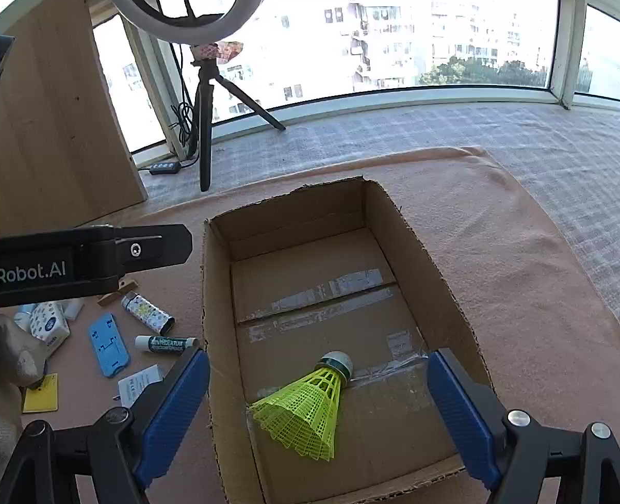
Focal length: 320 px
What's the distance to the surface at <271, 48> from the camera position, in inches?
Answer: 19.4
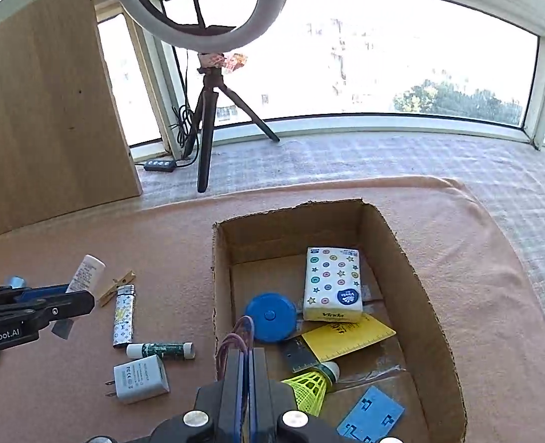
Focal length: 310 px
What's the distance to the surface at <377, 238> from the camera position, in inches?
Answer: 12.1
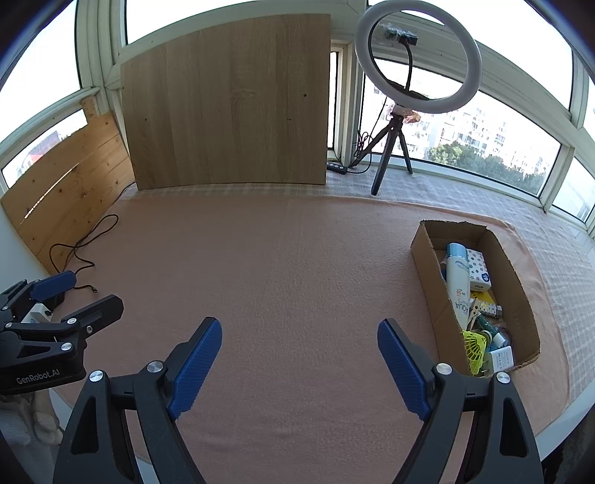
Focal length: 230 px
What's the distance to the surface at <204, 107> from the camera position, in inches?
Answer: 16.1
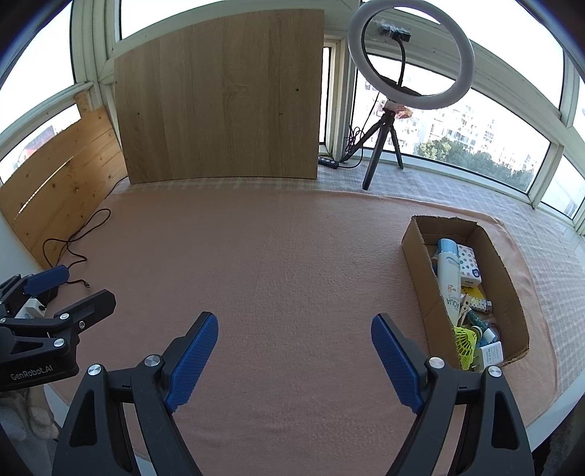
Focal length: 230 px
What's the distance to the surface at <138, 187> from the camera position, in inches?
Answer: 20.4
